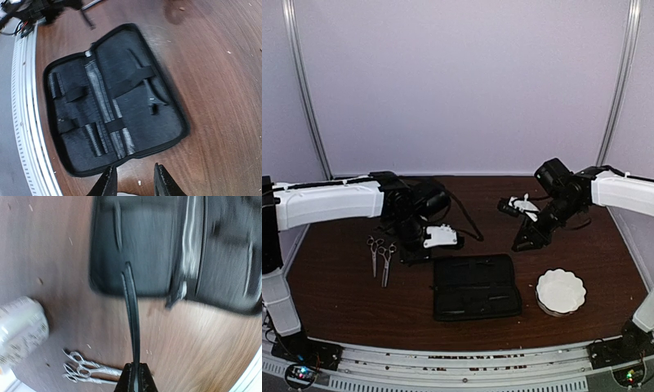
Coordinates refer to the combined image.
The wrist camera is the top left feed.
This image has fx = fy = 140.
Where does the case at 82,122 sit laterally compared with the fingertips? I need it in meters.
0.087 m to the left
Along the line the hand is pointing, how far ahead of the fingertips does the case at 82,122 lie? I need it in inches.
about 4.7 in
